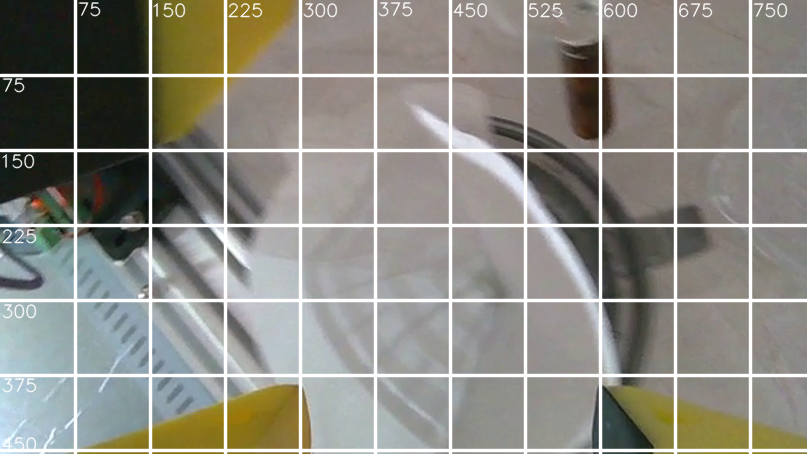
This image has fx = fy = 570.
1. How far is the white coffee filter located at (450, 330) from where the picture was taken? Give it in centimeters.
19.9 centimetres
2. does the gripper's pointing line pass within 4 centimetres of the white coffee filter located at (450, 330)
no
